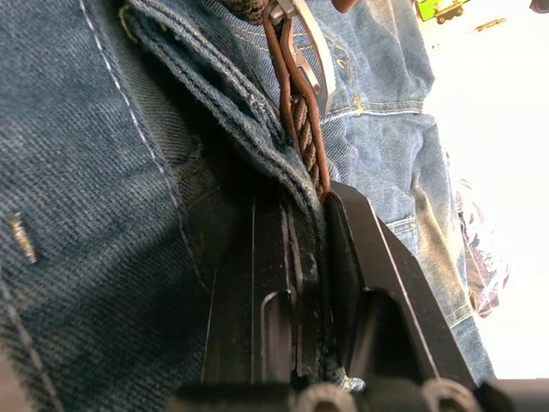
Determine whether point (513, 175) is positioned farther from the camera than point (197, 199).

yes

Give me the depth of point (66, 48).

It's about 7.0cm away.

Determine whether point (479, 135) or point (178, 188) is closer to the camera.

Point (178, 188).

